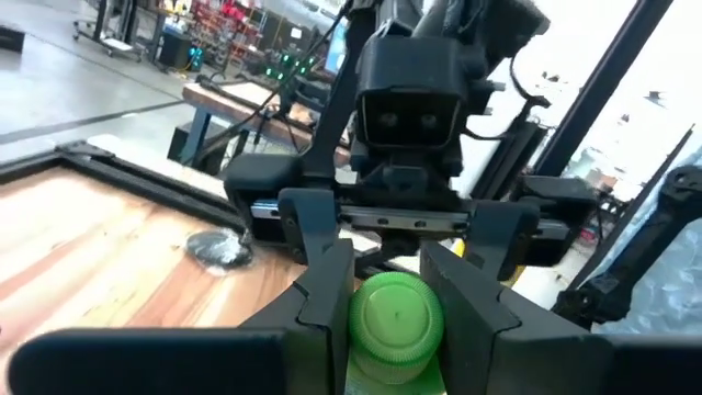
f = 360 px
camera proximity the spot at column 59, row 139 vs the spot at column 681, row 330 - the spot at column 681, row 330
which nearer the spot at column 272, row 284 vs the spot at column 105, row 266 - the spot at column 105, row 266
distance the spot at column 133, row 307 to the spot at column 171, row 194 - 26 cm
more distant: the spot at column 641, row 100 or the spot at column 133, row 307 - the spot at column 641, row 100
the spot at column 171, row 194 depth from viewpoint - 59 cm
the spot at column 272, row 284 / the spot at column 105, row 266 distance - 21 cm
